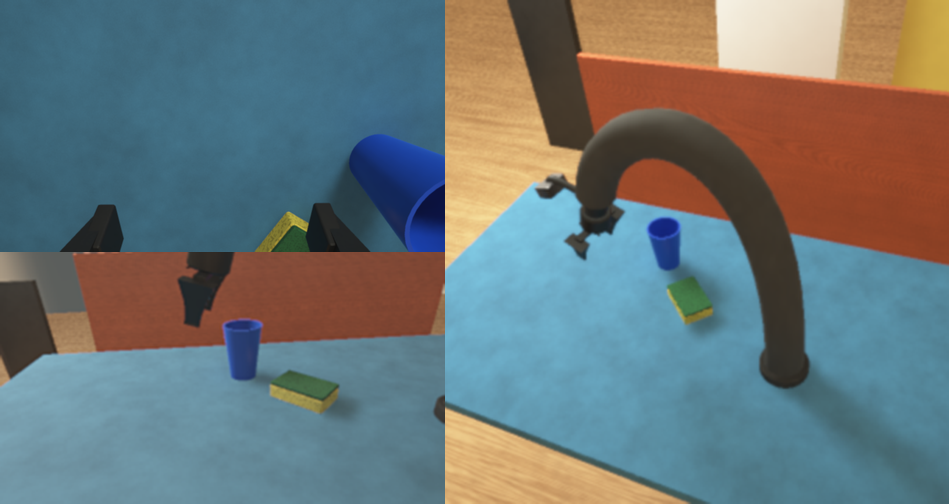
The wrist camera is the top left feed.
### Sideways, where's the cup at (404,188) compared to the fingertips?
4.8in right.

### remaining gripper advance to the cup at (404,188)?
2.5in along the approach axis.

